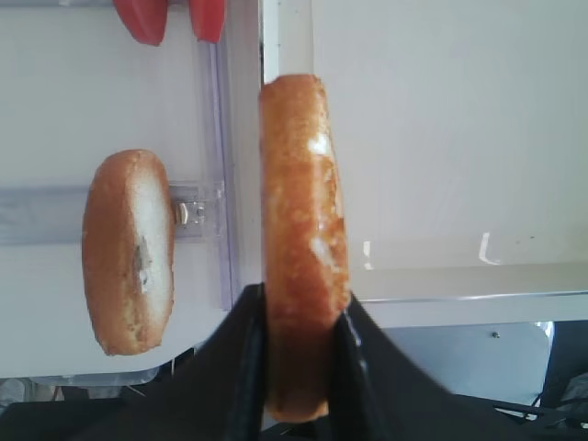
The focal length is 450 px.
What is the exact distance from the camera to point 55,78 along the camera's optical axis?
0.799ft

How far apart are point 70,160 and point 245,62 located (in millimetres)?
114

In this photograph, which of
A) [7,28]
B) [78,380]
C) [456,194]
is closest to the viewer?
[7,28]

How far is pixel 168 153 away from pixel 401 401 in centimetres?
22.2

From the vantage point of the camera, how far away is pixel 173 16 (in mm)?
239

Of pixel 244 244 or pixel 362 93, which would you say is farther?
pixel 244 244

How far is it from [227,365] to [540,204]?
269mm

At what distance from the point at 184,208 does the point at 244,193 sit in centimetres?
3.7

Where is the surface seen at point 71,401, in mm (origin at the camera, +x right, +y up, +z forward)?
(-158, -142, 321)

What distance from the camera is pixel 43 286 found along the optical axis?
0.917 feet

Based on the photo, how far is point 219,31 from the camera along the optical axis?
183mm

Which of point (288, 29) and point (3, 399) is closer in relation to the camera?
point (288, 29)

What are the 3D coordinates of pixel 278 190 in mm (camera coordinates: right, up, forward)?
(-3, 2, 91)

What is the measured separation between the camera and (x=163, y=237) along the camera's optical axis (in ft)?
0.75

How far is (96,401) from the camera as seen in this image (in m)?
0.32

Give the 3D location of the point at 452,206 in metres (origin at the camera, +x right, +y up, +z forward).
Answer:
(0.098, -0.004, 0.281)

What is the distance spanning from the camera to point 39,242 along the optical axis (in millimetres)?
270

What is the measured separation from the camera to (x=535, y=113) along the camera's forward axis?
0.27 m

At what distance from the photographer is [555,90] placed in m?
0.26

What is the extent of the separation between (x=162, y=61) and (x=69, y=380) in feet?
0.73

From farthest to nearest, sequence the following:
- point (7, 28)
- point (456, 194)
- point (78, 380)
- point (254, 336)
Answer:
1. point (78, 380)
2. point (456, 194)
3. point (7, 28)
4. point (254, 336)

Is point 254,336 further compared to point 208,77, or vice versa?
point 208,77

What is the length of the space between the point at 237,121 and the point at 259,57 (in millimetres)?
37
